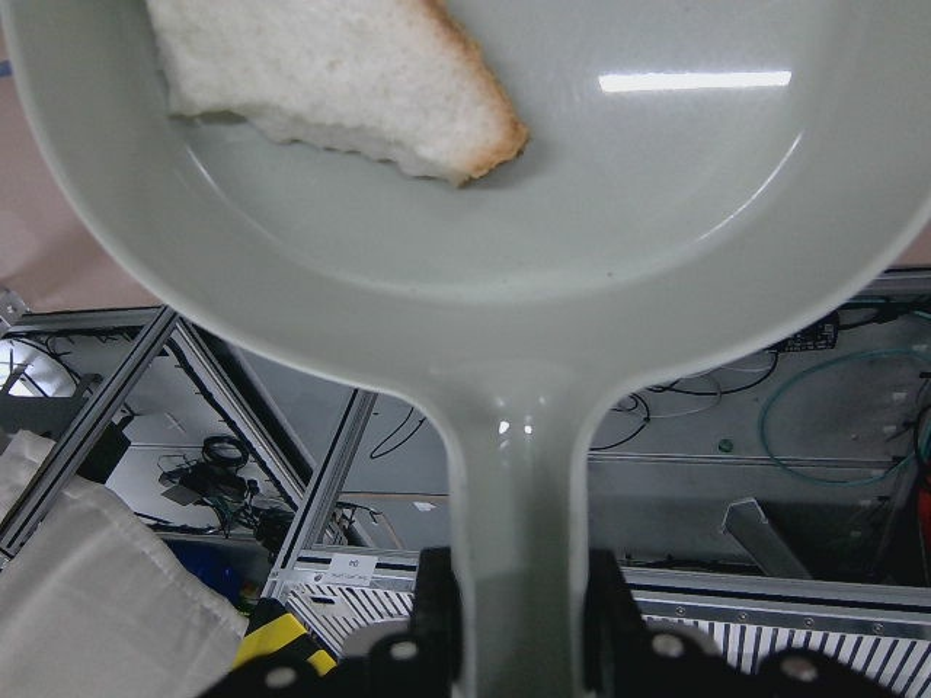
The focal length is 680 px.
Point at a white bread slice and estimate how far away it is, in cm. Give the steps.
Position in the image: (380, 79)
Edge pixels: (169, 92), (504, 92)
Span in pixels = 504 − 169 = 335 px
Actual span ≈ 9.3 cm
Distance = focal length × actual span / span in pixels = 680 × 9.3 / 335 = 18.9 cm
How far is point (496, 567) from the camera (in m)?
0.138
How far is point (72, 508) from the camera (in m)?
1.448
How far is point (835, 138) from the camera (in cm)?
18.0
